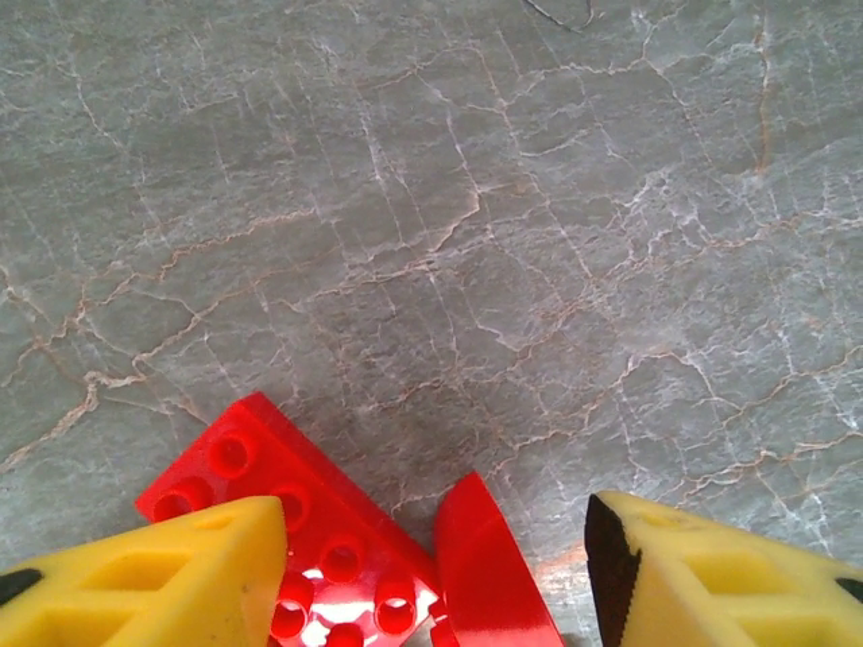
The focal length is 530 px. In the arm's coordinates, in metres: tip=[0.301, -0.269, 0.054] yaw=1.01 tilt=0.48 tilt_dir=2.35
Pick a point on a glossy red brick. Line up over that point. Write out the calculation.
Glossy red brick: at (309, 533)
Where the gripper would land: (414, 464)
Error right in the image: about -0.023 m
Error up in the image: about -0.009 m
Image right, in the arm's axes = (cos(yaw), sin(yaw)) = (cos(1.01), sin(1.01)) = (0.532, 0.847)
Image up, in the arm's axes = (-sin(yaw), cos(yaw)) = (-0.847, 0.532)
Move = error right * image right + error up * image up = -0.023 * (0.532, 0.847) + (-0.009) * (-0.847, 0.532) = (-0.005, -0.024) m
Target = tip + move = (0.301, -0.269) + (-0.005, -0.024) = (0.296, -0.293) m
Length of the move = sqrt((-0.005)^2 + (-0.024)^2) = 0.025 m
Lined up before moving (within 0.02 m)? 0.025 >= 0.02, so no
